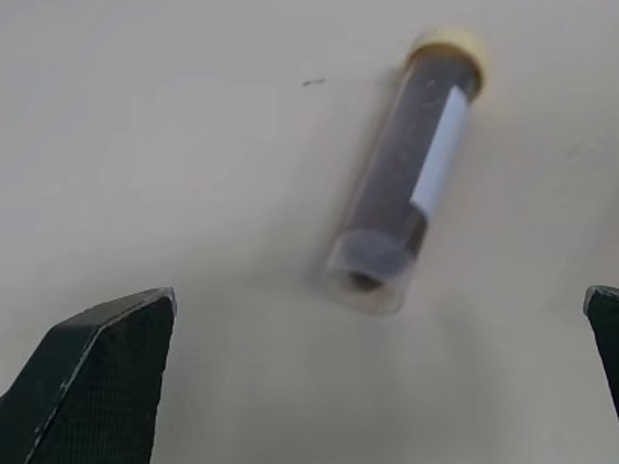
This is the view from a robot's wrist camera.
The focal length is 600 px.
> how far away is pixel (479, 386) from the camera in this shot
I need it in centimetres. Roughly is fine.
17
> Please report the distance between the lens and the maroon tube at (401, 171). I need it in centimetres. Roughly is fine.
20
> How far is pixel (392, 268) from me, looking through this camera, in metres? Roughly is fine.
0.19
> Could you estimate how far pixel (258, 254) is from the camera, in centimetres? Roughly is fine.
22
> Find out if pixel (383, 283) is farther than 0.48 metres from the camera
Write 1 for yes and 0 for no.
0
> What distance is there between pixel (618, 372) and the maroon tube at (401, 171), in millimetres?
119
